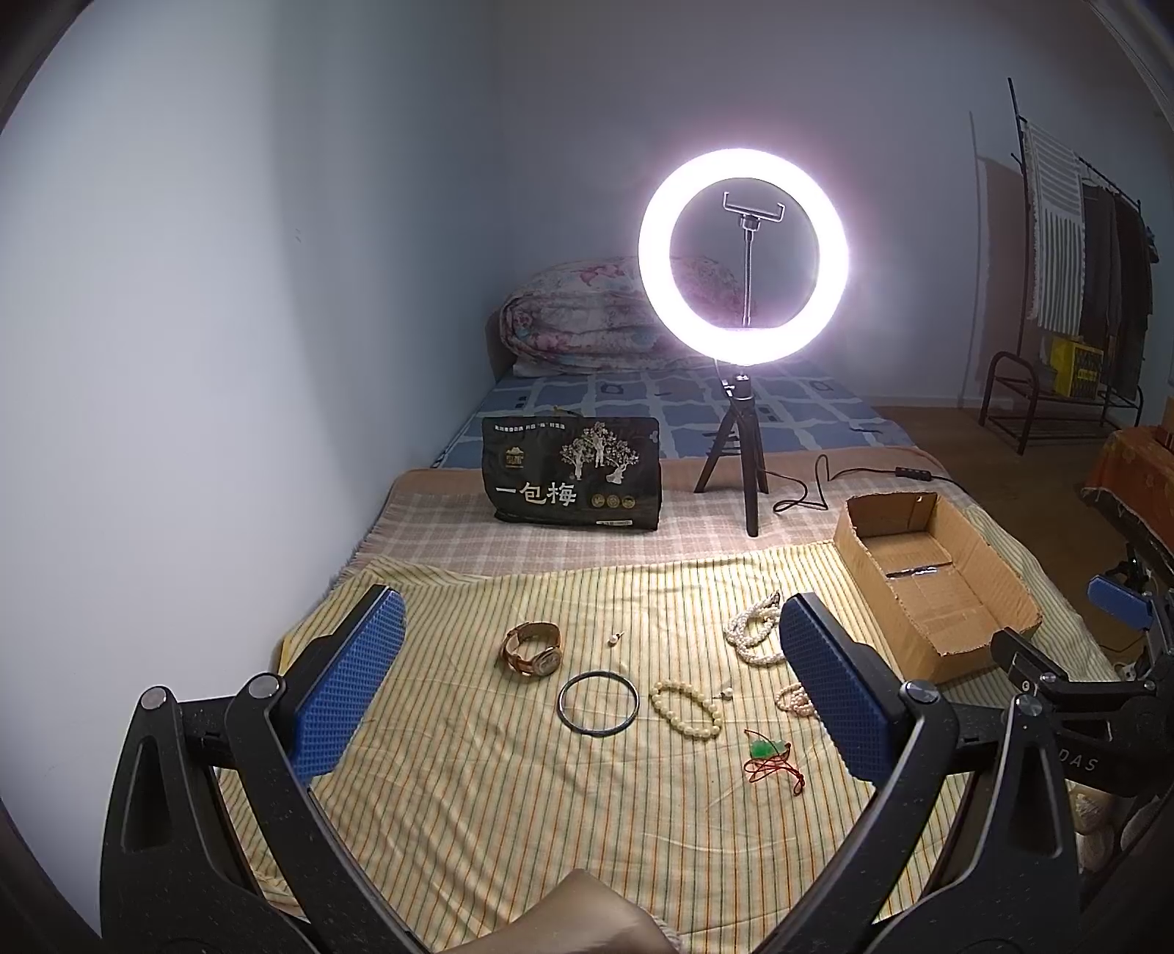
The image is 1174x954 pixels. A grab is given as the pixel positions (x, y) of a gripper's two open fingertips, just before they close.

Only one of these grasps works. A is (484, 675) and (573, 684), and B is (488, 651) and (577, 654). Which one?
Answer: B

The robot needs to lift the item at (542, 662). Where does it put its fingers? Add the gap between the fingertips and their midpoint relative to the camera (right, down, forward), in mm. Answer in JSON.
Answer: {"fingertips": [[491, 658], [572, 641]], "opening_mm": 81, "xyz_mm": [-54, 181, 409]}

